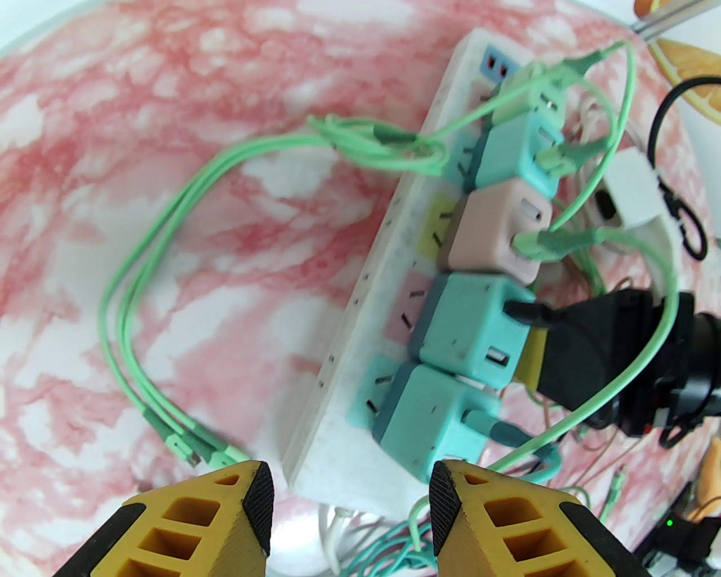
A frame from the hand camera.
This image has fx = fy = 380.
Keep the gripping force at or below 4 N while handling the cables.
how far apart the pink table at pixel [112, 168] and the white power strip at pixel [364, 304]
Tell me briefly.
~15.0cm
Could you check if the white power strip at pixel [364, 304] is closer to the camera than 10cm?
No
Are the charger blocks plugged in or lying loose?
Plugged in
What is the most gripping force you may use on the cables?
4 N
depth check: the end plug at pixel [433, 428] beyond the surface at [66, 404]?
No
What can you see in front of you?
A white power strip lies on a pink and white marbled surface, with a row of pastel charger blocks plugged into it. Green cables run from some of the chargers, and a bundle of them is looped out to the left. More cables and a black device are on the right, and my two yellow and black gripper fingers show at the bottom.
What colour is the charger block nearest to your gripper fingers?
Turquoise
